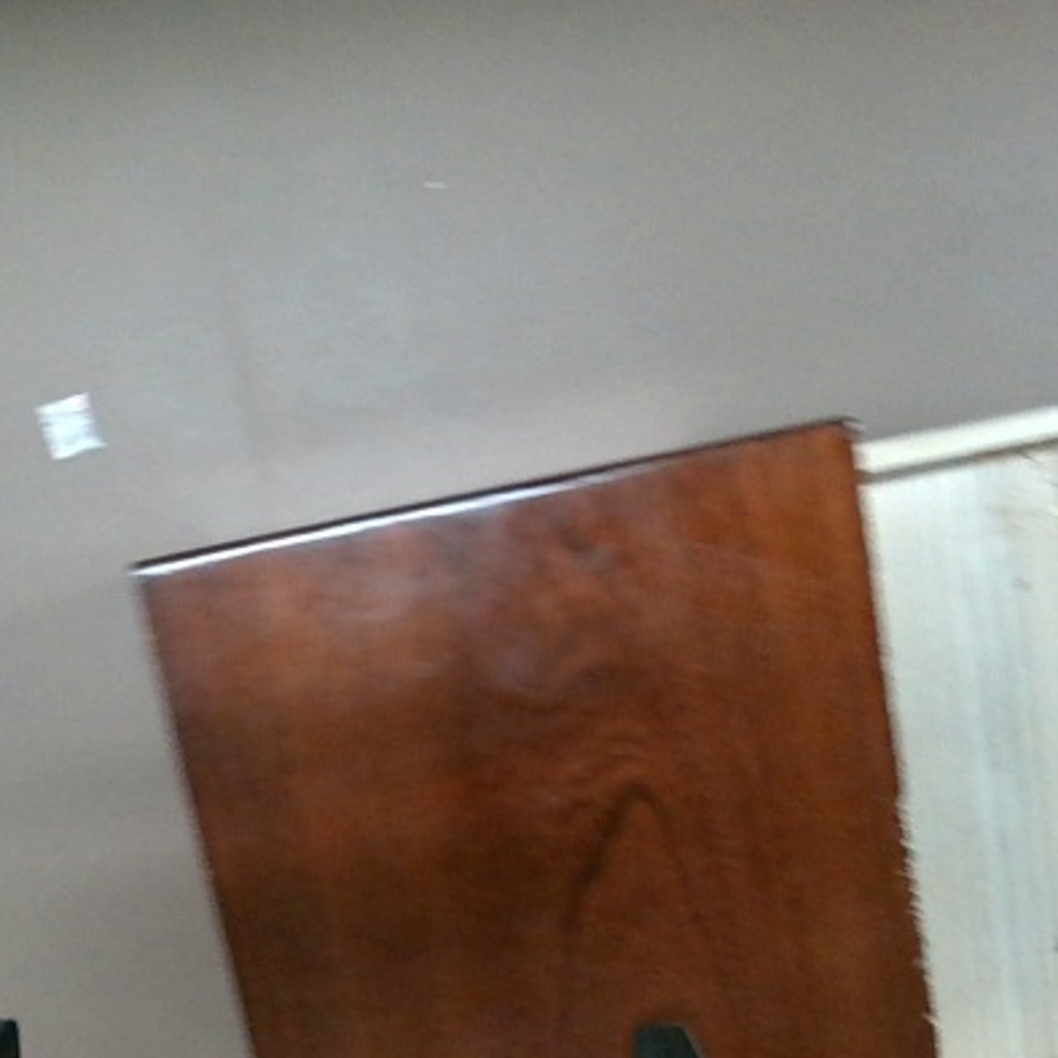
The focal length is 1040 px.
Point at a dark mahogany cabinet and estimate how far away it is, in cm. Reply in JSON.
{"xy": [549, 863], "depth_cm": 37.8}
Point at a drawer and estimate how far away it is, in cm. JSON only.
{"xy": [1035, 806], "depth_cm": 48.4}
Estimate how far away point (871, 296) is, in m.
0.563
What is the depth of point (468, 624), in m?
0.364
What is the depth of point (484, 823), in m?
0.374
